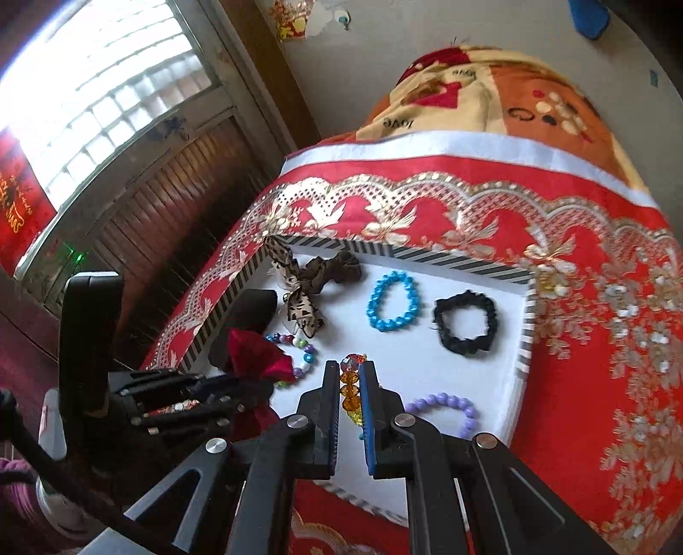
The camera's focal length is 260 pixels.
- What's the camera's distance to the blanket at <490, 103>?
(a) 30 cm
(b) 57 cm
- (a)
- More than 30 cm between the camera and the spot at <129, 199>?
(a) Yes
(b) No
- (a)
- Measure the straight-line distance from the blanket at <490, 103> to the spot at <538, 357>.
(a) 118 cm
(b) 70 cm
(c) 41 cm
- (c)
- farther from camera: the spot at <328, 448> or the spot at <532, 378>?
(a) the spot at <328, 448>
(b) the spot at <532, 378>
- (b)
- Need depth of the spot at <389, 197> from the camera.
(a) 19 cm
(b) 61 cm
(c) 111 cm
(d) 34 cm
- (d)
- In terms of depth, which comes first from the camera: the spot at <538, 357> or the spot at <166, 456>?
(a) the spot at <538, 357>
(b) the spot at <166, 456>
- (b)
